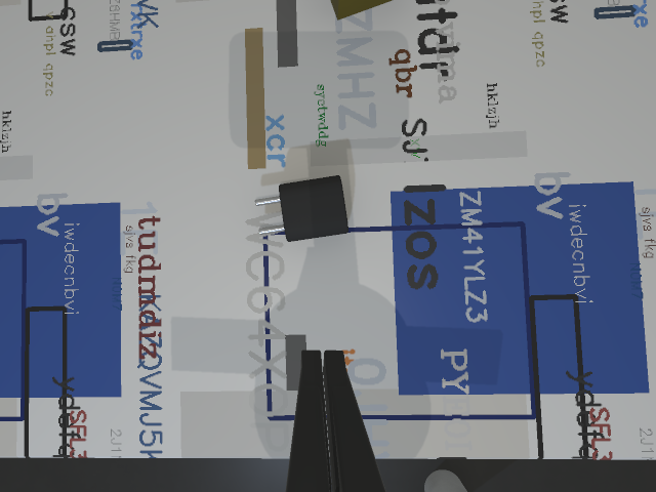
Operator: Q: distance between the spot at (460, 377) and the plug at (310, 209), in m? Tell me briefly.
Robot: Approximately 0.145 metres.
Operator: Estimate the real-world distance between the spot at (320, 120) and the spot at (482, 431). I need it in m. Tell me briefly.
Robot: Estimated: 0.228 metres.
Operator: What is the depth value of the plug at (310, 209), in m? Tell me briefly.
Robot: Estimated at 0.259 metres.
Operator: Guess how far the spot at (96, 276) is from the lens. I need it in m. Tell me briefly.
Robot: 0.275 metres from the camera.
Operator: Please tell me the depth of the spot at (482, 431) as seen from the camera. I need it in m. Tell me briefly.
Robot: The camera is 0.274 metres from the spot at (482, 431).
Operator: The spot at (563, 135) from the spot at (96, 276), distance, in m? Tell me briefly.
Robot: About 0.326 metres.
